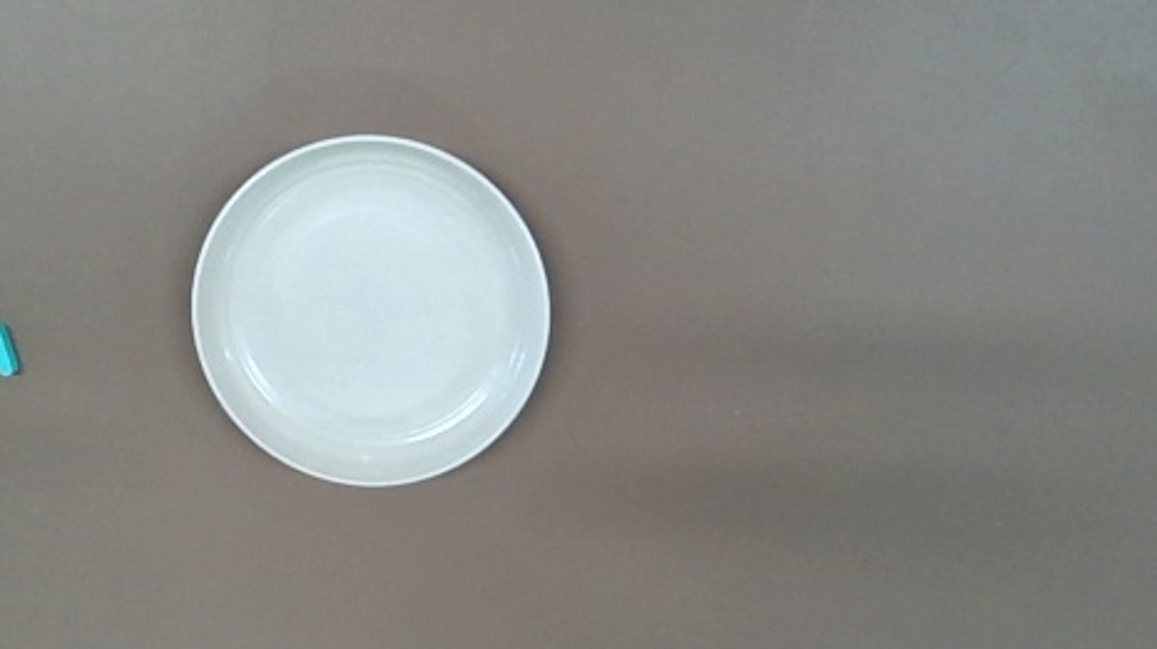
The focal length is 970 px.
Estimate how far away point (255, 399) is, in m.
0.563
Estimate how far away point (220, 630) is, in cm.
61.6
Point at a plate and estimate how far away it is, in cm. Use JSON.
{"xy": [371, 312], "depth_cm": 55.4}
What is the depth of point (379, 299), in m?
0.552
